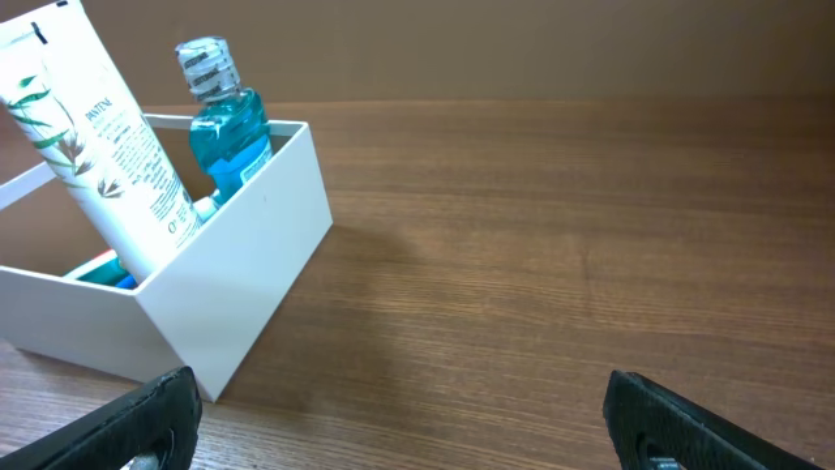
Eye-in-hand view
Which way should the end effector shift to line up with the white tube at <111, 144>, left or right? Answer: left
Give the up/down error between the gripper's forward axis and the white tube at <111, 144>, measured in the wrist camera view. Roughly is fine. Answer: up by 28 mm
